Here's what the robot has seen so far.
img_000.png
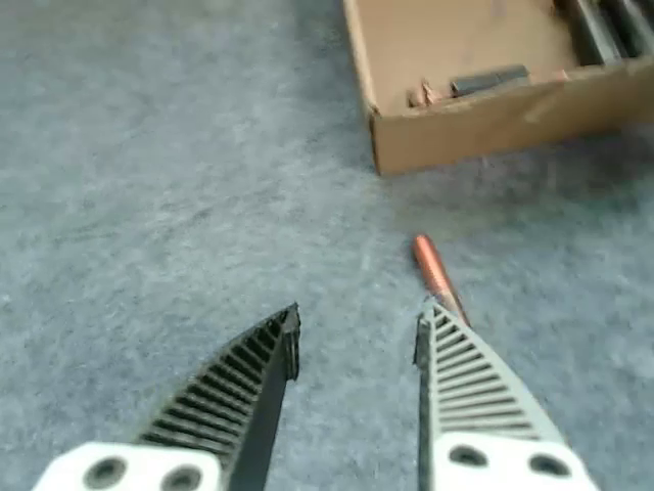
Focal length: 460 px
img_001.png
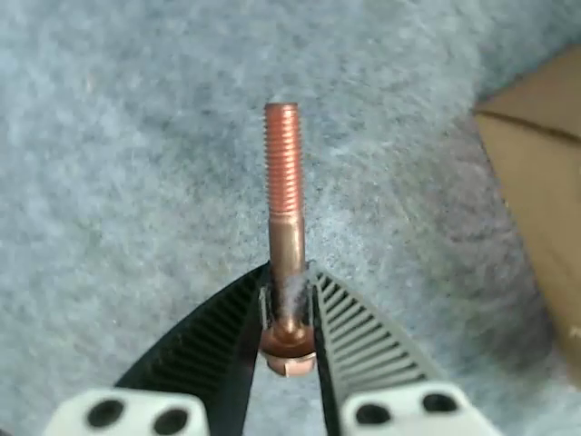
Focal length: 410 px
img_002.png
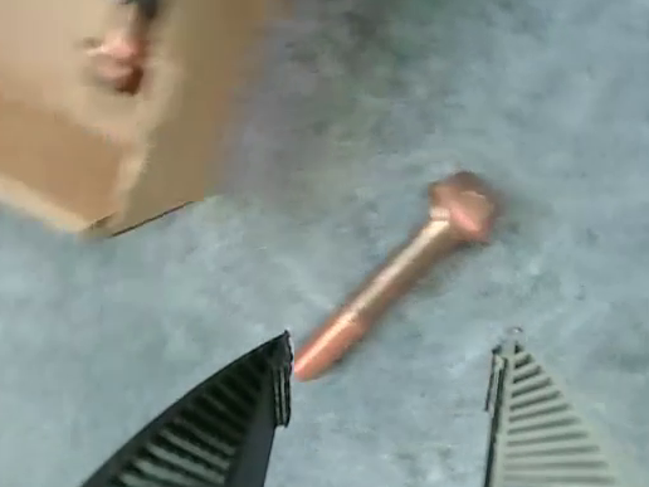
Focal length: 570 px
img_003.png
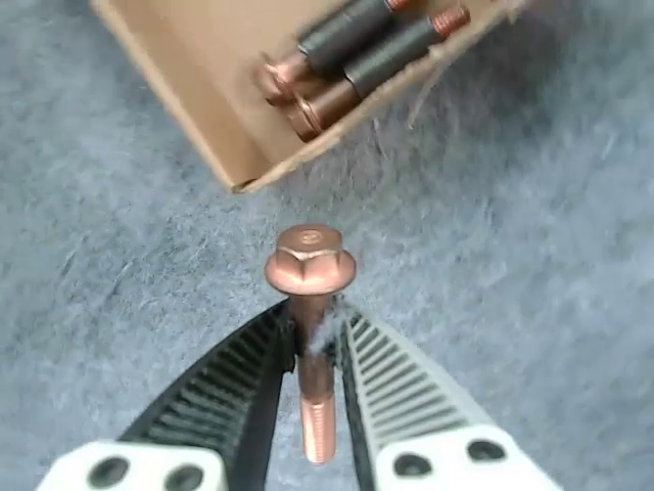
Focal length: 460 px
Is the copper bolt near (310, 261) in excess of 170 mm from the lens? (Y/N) N.
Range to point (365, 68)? 165 mm.
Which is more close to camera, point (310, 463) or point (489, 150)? Point (489, 150).
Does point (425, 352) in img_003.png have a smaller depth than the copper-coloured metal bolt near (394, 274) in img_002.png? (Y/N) N.
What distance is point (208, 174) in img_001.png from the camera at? 136 mm.
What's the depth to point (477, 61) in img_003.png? 178 mm.
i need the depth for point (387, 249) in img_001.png 157 mm.
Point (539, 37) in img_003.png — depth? 174 mm.
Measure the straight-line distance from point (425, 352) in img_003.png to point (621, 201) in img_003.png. 98 mm.
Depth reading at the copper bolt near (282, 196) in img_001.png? 108 mm.
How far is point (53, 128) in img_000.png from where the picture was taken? 287 mm.
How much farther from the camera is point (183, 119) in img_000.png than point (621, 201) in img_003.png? 90 mm.
